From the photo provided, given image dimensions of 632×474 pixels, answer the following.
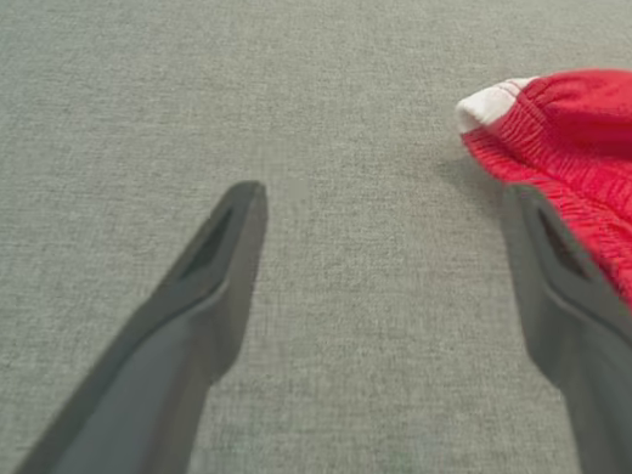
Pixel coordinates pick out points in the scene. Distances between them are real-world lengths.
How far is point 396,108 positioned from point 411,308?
9.9cm

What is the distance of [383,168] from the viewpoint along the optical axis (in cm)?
22.9

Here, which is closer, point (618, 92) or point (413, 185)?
point (618, 92)

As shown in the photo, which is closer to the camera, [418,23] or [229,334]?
[229,334]

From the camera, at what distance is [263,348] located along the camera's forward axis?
0.184m

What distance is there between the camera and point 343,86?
10.21 inches

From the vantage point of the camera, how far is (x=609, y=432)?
0.220ft

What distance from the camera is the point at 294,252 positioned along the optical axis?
20.4 cm

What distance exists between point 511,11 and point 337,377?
0.804 ft

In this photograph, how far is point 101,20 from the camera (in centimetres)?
28.8

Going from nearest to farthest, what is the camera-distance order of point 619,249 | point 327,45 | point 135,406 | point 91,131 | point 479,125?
point 135,406 < point 619,249 < point 479,125 < point 91,131 < point 327,45

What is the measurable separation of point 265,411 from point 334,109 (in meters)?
0.130

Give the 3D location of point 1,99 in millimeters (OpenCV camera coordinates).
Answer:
(-129, -58, 249)

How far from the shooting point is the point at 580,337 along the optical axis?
75 mm

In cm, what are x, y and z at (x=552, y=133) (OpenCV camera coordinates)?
(8.4, -3.7, 19.9)

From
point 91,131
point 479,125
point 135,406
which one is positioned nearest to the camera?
point 135,406

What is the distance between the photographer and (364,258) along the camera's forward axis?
203 mm

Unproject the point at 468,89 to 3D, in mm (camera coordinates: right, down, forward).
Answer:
(71, -68, 261)

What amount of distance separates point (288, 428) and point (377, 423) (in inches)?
0.97

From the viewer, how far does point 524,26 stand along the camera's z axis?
0.306 metres

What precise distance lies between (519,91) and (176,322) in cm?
15.8

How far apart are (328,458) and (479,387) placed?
0.049m
